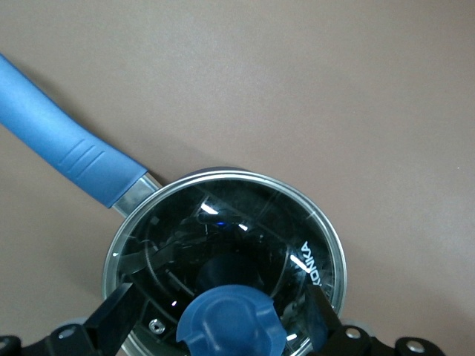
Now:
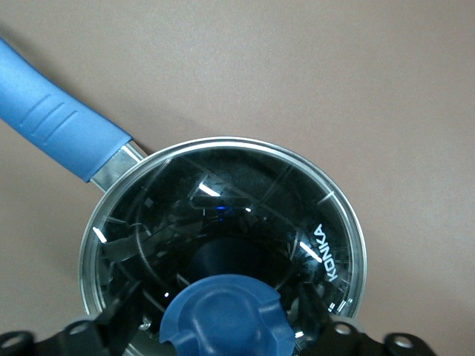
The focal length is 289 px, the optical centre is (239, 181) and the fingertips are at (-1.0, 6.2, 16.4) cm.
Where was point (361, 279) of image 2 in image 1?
[342, 285]
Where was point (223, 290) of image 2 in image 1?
[227, 298]
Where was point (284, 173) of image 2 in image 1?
[276, 195]
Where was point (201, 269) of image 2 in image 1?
[207, 280]
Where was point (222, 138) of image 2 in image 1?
[224, 171]
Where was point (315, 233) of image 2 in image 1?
[301, 249]
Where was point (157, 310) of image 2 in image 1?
[163, 316]
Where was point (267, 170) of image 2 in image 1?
[261, 193]
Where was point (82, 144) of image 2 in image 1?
[107, 177]
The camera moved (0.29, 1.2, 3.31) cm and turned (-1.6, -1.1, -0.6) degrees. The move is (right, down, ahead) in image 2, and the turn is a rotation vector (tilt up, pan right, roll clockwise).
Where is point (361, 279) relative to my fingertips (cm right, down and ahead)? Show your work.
Match in image 1: (342, 285)
Lens distortion: small
Without the rotation = (342, 285) rotated by (1.6, 1.1, 0.6) degrees = (346, 278)
Shift in x = 346 - 361 = -15 px
Pixels from centre = 346 - 239 = 107 px
Depth = (focal length * move right - pixels from centre * move ahead) / shift = (289 * 0.29 - 107 * 3.31) / (-15) = (83.81 - 354.17) / (-15) = -270.36 / (-15) = 18.0 cm
Right of the camera = (x - centre x) * depth / focal length = (361 - 239) * 18.0 / 289 = 7.6 cm
Down from the camera = (y - centre y) * depth / focal length = (279 - 181) * 18.0 / 289 = 6.1 cm
From the fingertips = (right, down, depth) - fingertips = (7.6, 6.1, 18.0) - (-1.0, 6.2, 16.4) = (8.6, -0.1, 1.6) cm
Between the fingers? no
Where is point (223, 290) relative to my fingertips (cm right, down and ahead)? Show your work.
Match in image 1: (227, 298)
Lens distortion: small
Without the rotation = (227, 298) rotated by (1.6, 1.1, 0.6) degrees = (231, 289)
Shift in x = 231 - 223 = 8 px, too small to triangulate
Depth ~ 12.9 cm
Right of the camera = (x - centre x) * depth / focal length = (223 - 239) * 12.9 / 289 = -0.7 cm
Down from the camera = (y - centre y) * depth / focal length = (290 - 181) * 12.9 / 289 = 4.9 cm
From the fingertips = (right, down, depth) - fingertips = (-0.7, 4.9, 12.9) - (-1.0, 6.2, 16.4) = (0.3, -1.3, -3.5) cm
Between the fingers? maybe
